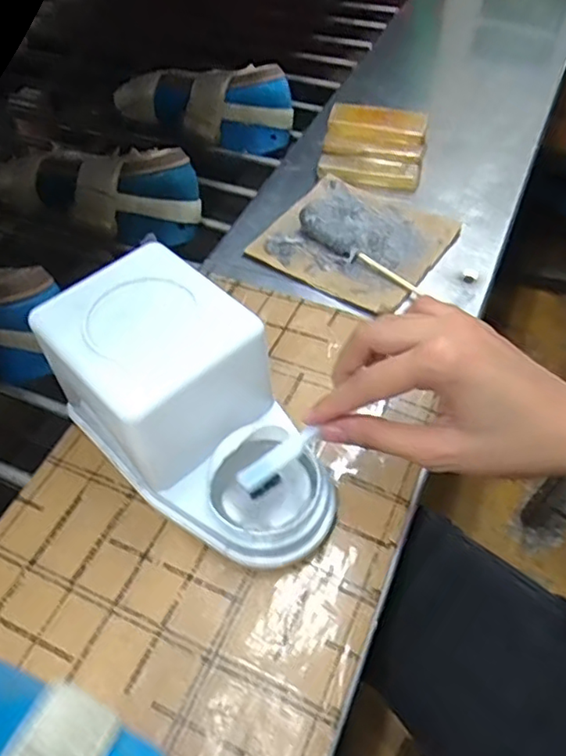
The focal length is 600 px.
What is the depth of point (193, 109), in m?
0.692
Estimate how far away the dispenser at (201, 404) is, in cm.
35.9
